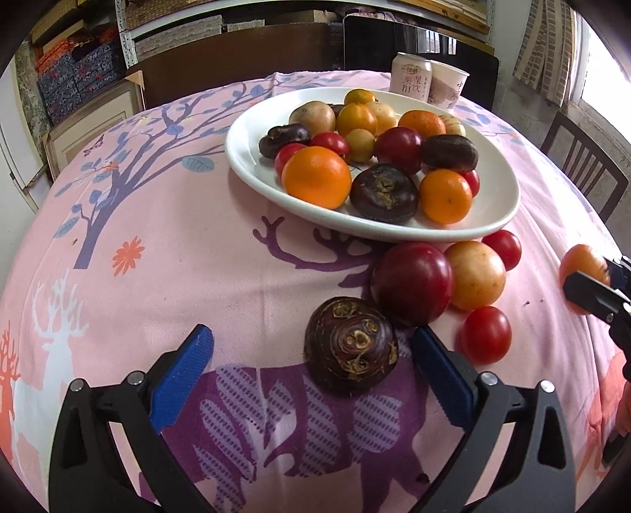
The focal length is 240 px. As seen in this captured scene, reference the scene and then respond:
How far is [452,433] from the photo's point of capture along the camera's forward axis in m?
0.081

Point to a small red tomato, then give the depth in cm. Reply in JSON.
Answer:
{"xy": [503, 249], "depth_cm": 12.1}

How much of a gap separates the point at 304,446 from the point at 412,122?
0.791 feet

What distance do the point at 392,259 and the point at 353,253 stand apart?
36mm

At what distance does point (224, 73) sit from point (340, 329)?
1091mm

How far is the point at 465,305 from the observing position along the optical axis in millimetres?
107

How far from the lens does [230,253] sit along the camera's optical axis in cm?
14.0

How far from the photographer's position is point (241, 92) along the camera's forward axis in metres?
0.332

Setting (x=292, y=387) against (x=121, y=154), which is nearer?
(x=292, y=387)

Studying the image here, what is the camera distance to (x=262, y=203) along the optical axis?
0.165m

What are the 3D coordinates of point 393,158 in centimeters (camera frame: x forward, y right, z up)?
(15.5, 5.8, 7.3)

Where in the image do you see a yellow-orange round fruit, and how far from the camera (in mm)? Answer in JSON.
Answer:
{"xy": [475, 274], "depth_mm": 102}

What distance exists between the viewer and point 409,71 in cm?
25.2

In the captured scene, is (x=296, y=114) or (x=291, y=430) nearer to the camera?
(x=291, y=430)

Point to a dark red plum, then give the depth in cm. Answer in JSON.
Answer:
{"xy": [412, 282], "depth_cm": 9.5}

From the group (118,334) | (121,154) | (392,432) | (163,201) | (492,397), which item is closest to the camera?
(492,397)

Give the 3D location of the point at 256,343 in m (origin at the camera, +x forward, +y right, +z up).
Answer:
(0.111, -0.027, -0.040)

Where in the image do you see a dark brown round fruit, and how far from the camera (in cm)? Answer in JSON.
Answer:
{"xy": [351, 345], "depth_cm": 9.0}

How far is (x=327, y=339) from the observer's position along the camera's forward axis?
0.299ft

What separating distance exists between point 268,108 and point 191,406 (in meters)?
0.259

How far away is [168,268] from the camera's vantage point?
0.439 feet
